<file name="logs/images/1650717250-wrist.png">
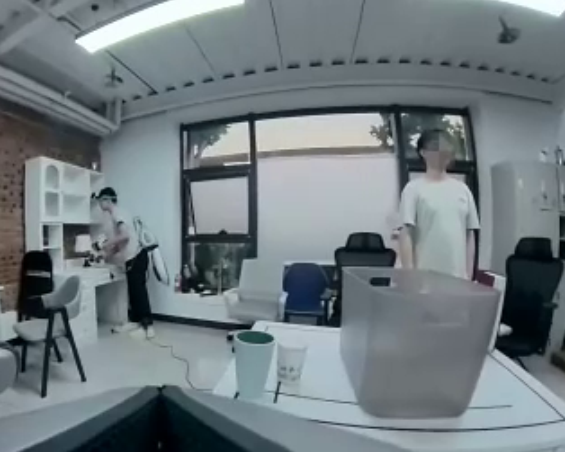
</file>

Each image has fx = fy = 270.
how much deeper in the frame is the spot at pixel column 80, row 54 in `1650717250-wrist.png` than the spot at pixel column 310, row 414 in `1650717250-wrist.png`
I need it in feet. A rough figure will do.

5ft

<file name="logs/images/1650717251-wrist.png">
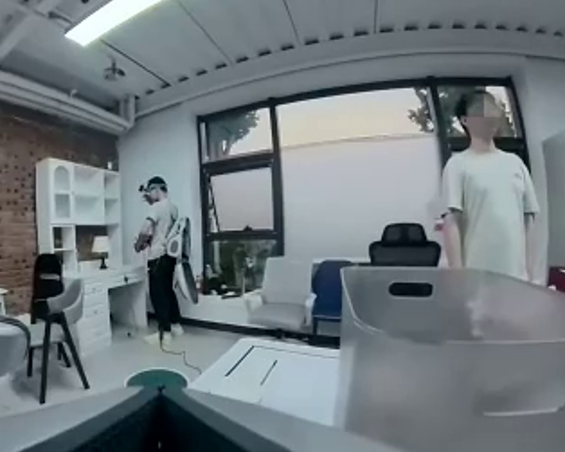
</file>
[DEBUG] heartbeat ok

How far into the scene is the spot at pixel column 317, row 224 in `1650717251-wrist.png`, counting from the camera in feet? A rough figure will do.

10ft

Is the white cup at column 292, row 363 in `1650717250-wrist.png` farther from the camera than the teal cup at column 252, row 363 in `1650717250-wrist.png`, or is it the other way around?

the white cup

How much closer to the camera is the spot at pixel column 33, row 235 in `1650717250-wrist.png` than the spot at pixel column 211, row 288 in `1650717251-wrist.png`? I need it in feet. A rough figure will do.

4ft

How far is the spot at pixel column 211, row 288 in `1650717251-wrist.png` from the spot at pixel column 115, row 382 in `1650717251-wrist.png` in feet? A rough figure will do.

5ft

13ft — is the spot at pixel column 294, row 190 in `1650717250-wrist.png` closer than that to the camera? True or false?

true

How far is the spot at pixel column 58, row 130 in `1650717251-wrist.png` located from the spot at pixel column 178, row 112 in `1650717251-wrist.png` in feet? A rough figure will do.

5ft

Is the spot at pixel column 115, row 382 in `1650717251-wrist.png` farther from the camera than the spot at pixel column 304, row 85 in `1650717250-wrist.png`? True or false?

false

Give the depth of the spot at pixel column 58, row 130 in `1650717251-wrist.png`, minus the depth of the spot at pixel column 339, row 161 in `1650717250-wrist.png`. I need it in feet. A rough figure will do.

-4ft

